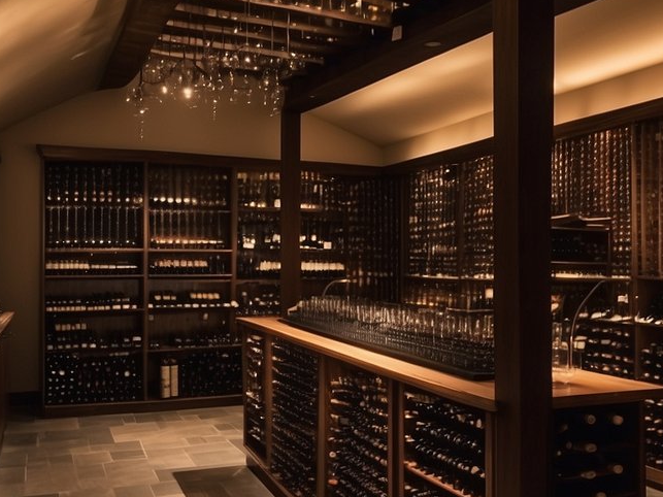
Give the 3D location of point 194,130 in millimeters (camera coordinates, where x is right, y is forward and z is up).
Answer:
(-1691, 8923, 1441)

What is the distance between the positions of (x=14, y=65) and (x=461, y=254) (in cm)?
483

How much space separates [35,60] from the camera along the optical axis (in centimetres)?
582

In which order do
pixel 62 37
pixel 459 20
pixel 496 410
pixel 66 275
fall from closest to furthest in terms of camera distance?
pixel 496 410, pixel 459 20, pixel 62 37, pixel 66 275

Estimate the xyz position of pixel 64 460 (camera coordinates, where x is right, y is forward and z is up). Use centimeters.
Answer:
(-226, 592, -180)

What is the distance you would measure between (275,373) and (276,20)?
257cm

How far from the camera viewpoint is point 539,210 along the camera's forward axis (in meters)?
2.72

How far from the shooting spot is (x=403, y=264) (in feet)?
30.8

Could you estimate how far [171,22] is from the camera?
5.62m

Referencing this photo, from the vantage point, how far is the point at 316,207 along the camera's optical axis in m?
9.39

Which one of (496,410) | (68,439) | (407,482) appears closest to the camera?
(496,410)

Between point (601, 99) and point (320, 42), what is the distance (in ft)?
8.98

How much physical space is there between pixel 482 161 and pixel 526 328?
17.8 feet

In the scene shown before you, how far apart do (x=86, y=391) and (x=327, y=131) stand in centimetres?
461

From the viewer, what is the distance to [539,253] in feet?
8.88

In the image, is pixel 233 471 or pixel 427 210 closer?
pixel 233 471

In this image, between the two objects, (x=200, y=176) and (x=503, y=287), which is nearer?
(x=503, y=287)

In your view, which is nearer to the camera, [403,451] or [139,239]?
[403,451]

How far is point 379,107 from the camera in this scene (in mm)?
8704

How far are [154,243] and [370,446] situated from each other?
206 inches

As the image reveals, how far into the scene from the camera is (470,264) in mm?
7943

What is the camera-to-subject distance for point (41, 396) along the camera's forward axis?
7.73 m

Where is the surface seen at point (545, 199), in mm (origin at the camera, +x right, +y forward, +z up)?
(804, 2752, 180)
